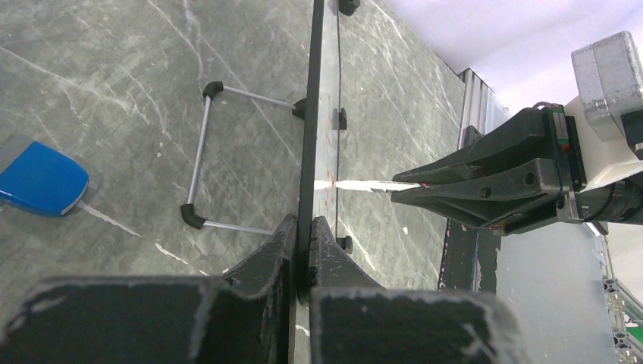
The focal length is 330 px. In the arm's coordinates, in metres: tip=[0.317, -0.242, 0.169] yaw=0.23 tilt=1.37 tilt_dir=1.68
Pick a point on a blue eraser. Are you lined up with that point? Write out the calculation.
Blue eraser: pixel (43, 178)
Going straight down, the gripper lands at: (210, 275)
Offset right in the picture ≈ -0.128 m
Offset up in the picture ≈ 0.050 m
Picture right, in the arm's axes = (cos(yaw), sin(yaw)) = (cos(0.23), sin(0.23)) = (0.974, 0.228)
Picture up, in the arm's axes = (-sin(yaw), cos(yaw)) = (-0.228, 0.974)
Move = offset right * picture right + offset up * picture up = -0.128 * (0.974, 0.228) + 0.050 * (-0.228, 0.974) = (-0.136, 0.020) m
Goal = tip + move = (0.317, -0.242) + (-0.136, 0.020) = (0.181, -0.222) m
Length of the move = sqrt((-0.136)^2 + 0.020^2) = 0.137 m
Lined up (within 0.02 m)? 0.137 >= 0.02, so no
